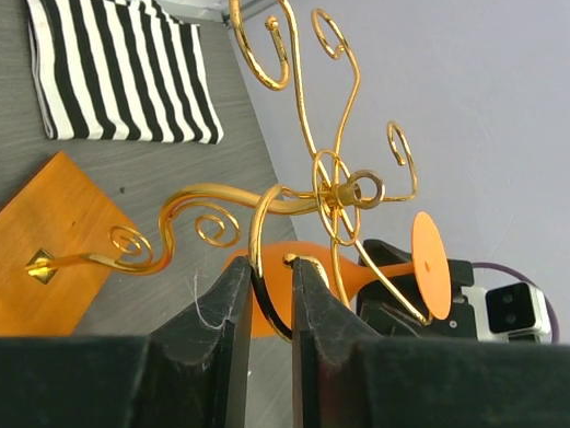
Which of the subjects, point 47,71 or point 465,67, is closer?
point 47,71

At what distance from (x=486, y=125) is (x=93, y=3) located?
0.60m

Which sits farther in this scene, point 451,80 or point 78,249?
point 451,80

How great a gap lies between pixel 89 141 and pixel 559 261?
29.05 inches

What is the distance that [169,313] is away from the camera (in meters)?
0.53

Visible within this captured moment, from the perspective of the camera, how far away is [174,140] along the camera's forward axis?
0.59m

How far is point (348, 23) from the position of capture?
74.6cm

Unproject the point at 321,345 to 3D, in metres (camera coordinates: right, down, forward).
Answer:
(0.006, 0.022, 0.072)

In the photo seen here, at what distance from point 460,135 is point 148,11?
20.73 inches

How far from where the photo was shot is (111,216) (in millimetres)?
463

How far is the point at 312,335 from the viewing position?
0.258ft

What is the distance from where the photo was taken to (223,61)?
0.76 metres

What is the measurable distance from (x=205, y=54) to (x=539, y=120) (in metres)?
0.54

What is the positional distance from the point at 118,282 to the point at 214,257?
0.17 meters

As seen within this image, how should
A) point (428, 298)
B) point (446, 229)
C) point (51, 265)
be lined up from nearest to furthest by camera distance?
point (428, 298) < point (51, 265) < point (446, 229)

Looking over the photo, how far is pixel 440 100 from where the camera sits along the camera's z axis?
722mm

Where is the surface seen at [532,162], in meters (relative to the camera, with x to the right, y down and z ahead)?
(0.395, -0.082, 0.691)

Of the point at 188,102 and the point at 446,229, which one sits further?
the point at 446,229

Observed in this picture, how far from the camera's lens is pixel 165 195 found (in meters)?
0.57

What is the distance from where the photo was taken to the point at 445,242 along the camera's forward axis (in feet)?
2.59

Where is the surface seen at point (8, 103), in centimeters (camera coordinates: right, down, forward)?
(-27.3, -10.9, 41.1)

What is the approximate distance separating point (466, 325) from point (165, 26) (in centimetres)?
55.7

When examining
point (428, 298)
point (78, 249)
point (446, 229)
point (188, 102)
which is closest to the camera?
point (428, 298)
